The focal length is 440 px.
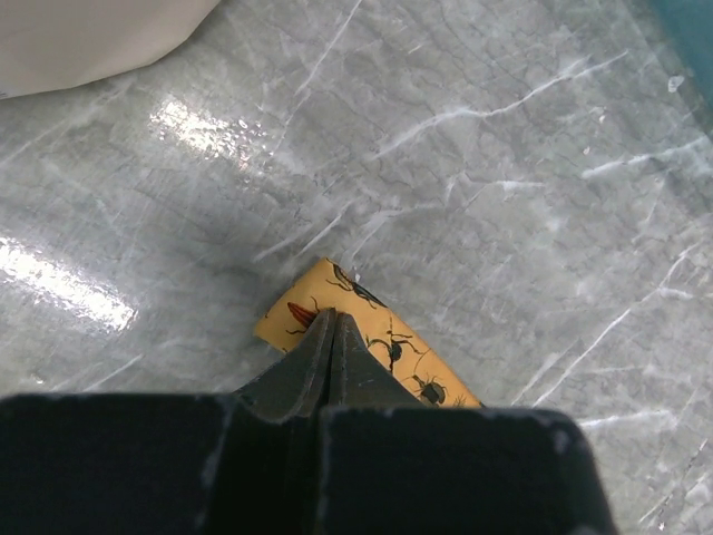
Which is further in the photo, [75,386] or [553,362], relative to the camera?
[553,362]

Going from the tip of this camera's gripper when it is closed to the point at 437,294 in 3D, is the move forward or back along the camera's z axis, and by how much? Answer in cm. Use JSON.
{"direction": "forward", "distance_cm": 3.1}

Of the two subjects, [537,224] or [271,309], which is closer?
[271,309]

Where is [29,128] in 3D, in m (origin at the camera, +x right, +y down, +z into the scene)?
(-0.093, -0.041, 0.124)

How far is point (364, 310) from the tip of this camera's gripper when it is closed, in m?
0.013

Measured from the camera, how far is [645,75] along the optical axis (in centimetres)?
19.8

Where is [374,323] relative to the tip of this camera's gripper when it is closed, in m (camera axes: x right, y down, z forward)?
(0.013, 0.002, 0.010)

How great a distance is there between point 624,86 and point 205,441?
23.1cm

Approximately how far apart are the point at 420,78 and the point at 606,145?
99mm

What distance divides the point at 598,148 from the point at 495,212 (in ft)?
0.203

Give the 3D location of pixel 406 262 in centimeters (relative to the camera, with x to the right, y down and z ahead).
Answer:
(2.0, -0.3, 17.3)

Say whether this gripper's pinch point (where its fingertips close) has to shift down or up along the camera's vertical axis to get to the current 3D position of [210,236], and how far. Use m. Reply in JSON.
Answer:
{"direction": "up", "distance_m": 0.029}

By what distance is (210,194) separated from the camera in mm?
143

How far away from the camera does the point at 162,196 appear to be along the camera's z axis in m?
0.139

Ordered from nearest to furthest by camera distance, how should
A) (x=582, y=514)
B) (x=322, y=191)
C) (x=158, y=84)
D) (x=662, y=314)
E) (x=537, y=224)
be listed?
(x=582, y=514) < (x=158, y=84) < (x=322, y=191) < (x=537, y=224) < (x=662, y=314)

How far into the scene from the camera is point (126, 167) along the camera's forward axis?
134mm

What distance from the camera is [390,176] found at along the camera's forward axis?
0.538 ft

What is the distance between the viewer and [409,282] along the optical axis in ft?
0.574

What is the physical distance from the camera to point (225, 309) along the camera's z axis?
0.152 metres

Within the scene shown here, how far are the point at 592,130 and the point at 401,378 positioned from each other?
0.139m

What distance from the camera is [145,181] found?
136 mm

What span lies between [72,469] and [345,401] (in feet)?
0.163

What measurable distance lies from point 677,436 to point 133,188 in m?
0.313

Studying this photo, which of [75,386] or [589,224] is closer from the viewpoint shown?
[75,386]

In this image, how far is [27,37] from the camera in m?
0.085

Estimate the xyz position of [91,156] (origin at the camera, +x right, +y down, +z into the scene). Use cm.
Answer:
(-7.9, -3.4, 13.0)

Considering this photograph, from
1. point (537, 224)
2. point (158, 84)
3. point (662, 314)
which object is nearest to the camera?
point (158, 84)
